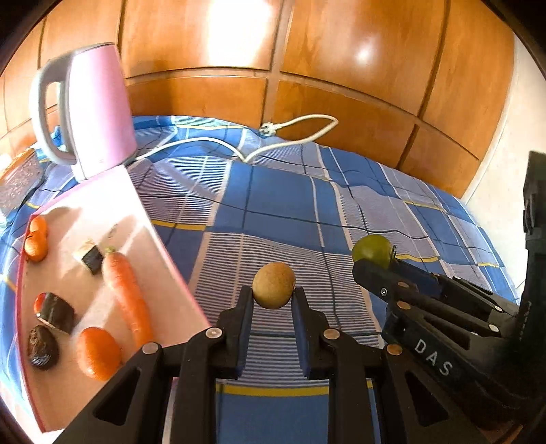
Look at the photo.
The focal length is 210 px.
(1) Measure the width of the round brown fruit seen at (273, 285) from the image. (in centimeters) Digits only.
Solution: 2.3
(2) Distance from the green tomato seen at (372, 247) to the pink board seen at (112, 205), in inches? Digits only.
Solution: 12.1
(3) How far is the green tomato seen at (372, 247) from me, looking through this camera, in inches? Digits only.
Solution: 5.6
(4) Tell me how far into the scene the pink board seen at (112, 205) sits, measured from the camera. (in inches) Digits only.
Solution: 8.8
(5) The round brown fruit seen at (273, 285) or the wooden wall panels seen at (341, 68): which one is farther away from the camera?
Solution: wooden wall panels
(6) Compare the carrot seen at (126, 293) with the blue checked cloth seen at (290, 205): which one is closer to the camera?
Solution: carrot
